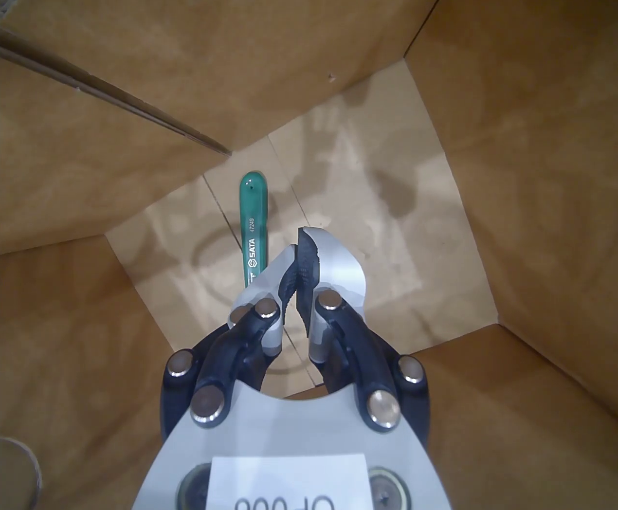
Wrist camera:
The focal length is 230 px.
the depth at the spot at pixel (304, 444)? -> Around 7.1 cm.
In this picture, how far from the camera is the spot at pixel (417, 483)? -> 6.8 cm from the camera.
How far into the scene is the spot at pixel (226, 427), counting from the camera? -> It's 7.0 cm away.
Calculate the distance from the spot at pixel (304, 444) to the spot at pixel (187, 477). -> It's about 3.6 cm.
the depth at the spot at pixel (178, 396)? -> The depth is 7.4 cm.
